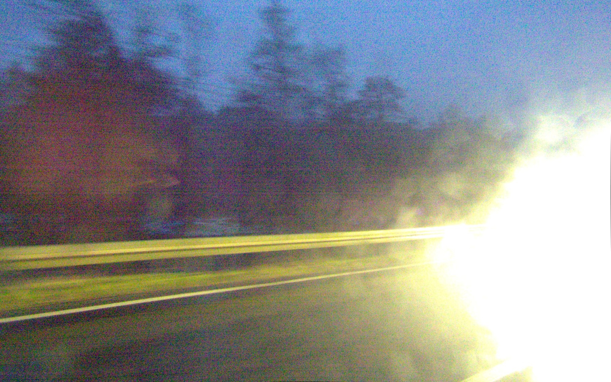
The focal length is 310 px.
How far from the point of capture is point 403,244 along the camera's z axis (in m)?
8.34

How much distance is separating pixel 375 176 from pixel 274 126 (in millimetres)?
20130

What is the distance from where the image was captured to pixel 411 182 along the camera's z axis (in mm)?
40923

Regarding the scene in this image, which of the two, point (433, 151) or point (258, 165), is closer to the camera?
point (258, 165)

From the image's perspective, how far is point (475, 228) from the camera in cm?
967

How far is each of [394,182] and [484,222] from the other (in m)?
29.7

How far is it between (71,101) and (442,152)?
4235cm

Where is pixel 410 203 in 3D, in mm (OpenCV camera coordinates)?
(13341, 1268, 40611)

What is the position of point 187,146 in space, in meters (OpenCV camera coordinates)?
(-9.19, -3.39, 23.87)

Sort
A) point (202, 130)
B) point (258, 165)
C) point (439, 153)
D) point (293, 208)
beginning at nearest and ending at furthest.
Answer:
point (258, 165) < point (293, 208) < point (202, 130) < point (439, 153)

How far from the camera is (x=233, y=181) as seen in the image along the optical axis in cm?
3202

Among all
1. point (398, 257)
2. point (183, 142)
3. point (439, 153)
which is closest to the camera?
point (398, 257)

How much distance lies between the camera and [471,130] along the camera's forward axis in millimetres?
43656

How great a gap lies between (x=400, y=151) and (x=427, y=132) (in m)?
6.62

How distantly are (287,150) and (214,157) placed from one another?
715 inches

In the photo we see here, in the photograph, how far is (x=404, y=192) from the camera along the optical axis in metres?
39.8

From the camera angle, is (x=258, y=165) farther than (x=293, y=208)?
No

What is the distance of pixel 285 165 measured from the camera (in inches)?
1004

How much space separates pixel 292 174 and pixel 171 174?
15500 millimetres

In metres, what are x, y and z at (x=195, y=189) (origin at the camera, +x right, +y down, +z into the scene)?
(-10.02, -0.28, 27.89)

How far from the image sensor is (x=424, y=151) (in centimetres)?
4574

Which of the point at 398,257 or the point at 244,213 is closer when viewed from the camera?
the point at 398,257

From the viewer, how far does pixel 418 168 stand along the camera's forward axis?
40.4 meters
